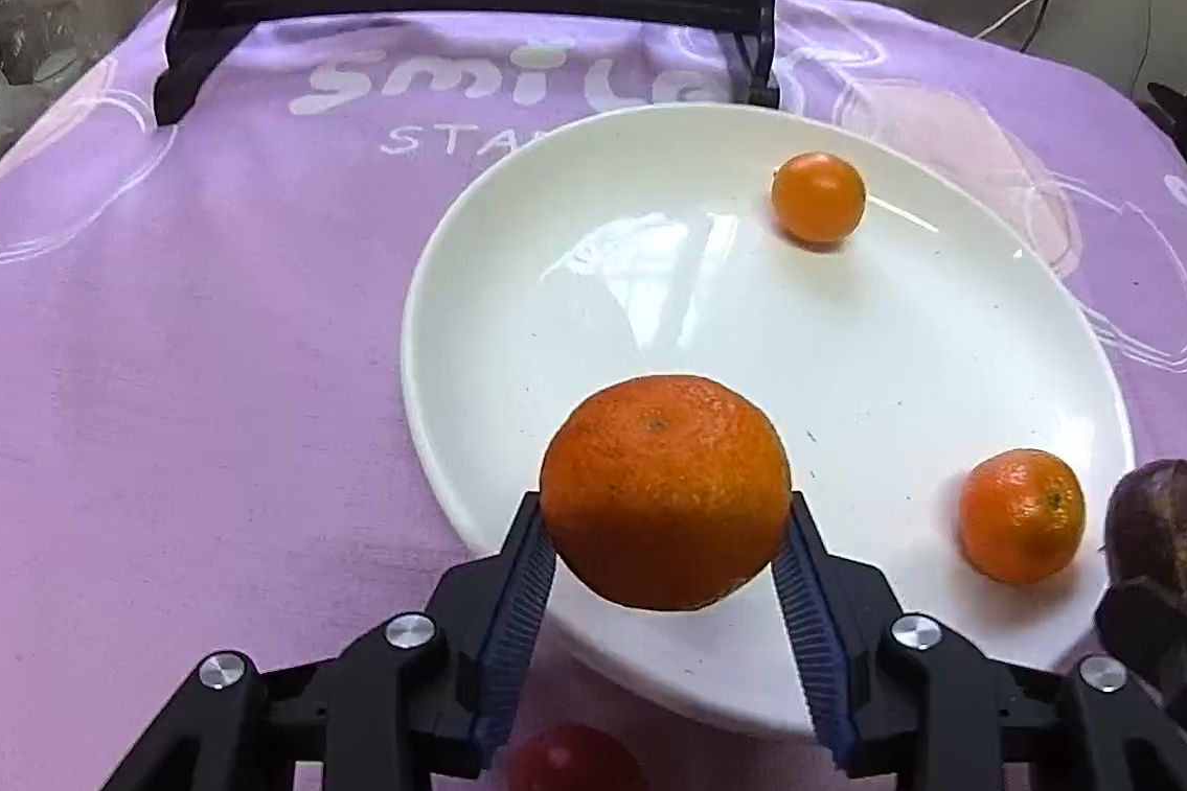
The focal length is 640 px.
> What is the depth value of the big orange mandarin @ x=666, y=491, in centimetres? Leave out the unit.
9.3
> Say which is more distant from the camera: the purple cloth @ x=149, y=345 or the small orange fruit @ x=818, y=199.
small orange fruit
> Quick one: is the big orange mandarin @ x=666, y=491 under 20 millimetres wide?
no
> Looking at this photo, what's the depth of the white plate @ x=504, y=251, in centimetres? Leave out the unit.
21.7
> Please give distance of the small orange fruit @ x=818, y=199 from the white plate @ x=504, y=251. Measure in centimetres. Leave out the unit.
12.3
